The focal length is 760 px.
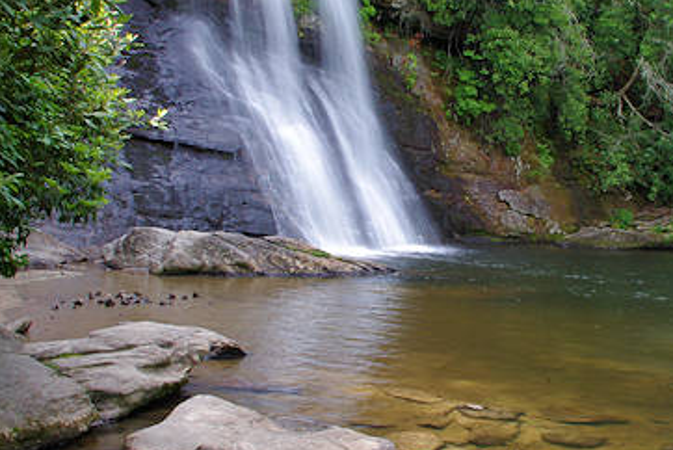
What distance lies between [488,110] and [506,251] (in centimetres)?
489

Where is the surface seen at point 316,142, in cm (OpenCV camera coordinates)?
(-34, -161, 1500)

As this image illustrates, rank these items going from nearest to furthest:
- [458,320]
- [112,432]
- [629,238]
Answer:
[112,432] → [458,320] → [629,238]

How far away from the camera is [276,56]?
52.5 ft

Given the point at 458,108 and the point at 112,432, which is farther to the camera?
the point at 458,108

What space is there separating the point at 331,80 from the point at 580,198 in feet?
25.2

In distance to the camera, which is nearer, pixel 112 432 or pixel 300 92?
pixel 112 432

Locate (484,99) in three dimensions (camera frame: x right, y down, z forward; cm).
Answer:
(382, -323, 1920)

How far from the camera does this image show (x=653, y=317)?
8.85 meters

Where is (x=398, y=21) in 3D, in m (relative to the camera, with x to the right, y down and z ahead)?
(1.58, -5.07, 18.84)

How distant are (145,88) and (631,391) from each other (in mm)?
10400

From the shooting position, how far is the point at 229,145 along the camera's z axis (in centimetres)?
1333

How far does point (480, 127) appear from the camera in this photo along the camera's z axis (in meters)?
19.0

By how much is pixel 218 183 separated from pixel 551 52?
1038cm

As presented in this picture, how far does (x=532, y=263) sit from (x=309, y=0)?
7.71m

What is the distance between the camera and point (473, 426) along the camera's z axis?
4.63 m

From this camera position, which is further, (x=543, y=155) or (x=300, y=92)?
(x=543, y=155)

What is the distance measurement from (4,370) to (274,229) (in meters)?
8.28

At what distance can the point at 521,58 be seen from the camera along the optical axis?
18503mm

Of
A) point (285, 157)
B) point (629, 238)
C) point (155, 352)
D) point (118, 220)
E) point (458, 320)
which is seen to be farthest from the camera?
point (629, 238)

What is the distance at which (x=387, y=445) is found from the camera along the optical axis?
4.20 meters

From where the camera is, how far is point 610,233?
18235 mm

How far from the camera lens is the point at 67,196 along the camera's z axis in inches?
188
